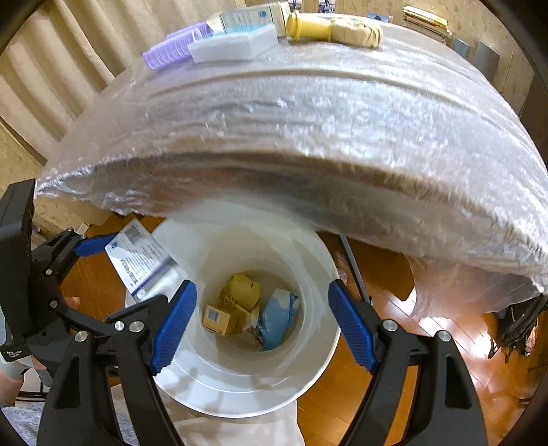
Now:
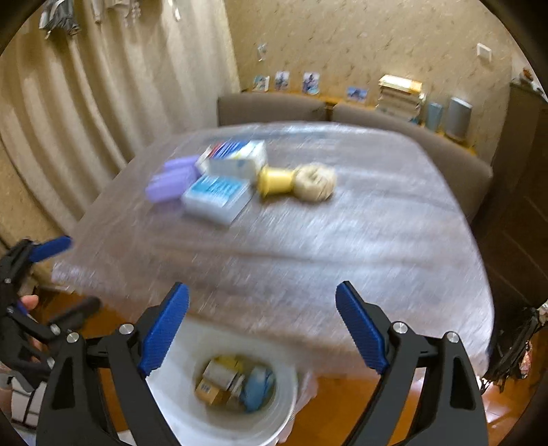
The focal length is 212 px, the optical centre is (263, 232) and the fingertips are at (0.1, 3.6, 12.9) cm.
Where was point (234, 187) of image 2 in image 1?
[256, 27]
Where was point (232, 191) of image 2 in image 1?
[253, 29]
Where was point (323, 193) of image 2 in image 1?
[369, 40]
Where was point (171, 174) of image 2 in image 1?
[175, 38]
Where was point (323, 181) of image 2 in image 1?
[369, 29]
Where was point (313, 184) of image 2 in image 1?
[357, 27]
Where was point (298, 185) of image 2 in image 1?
[338, 29]
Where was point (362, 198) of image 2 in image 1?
[412, 55]
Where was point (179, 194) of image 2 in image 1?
[185, 53]
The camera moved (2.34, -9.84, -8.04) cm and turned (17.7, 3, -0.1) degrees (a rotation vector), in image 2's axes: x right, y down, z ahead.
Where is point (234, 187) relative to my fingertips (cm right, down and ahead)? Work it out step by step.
Same point in image 1: (256, 27)
Lens distortion: too large to triangulate
Depth by eye ≈ 27.6 cm
Right of the camera ≈ -3.9 cm
Down from the camera ≈ -6.0 cm
From the fingertips = (right, down, depth) − fingertips = (-3.9, -6.0, 27.6) − (0.1, 3.6, 12.9) = (-4.0, -9.6, 14.7) cm
If I closed now, would that point be between the fingertips? no
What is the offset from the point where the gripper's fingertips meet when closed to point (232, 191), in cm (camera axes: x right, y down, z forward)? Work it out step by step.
Same point in image 1: (253, 29)
Lens distortion: too large to triangulate
Depth by eye ≈ 27.0 cm
Right of the camera ≈ -4.0 cm
Down from the camera ≈ -5.4 cm
From the fingertips = (right, down, depth) − fingertips = (-4.0, -5.4, 27.0) − (0.1, 3.6, 12.9) = (-4.1, -9.0, 14.1) cm
If I closed now, would that point be between the fingertips? no
